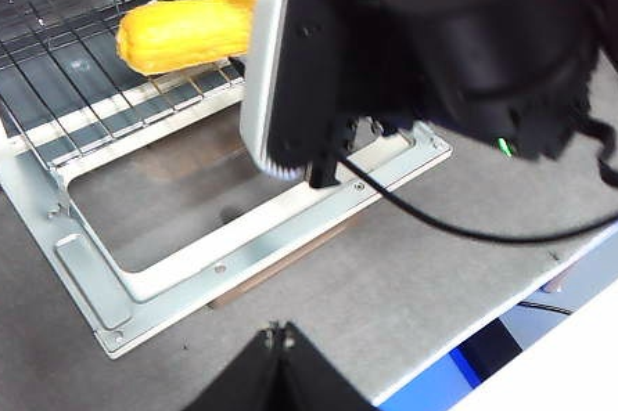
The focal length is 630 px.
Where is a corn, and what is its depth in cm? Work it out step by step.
Pixel: (178, 35)
Endpoints: (184, 0), (190, 65)
Size in pixels = √((190 - 184)² + (65 - 0)²) = 65 px
Real size ≈ 4.1 cm
Distance from the camera = focal length × real size / size in pixels = 630 × 4.1 / 65 = 39.7 cm
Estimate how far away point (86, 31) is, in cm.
51.5
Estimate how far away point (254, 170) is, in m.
0.497
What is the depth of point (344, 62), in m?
0.245
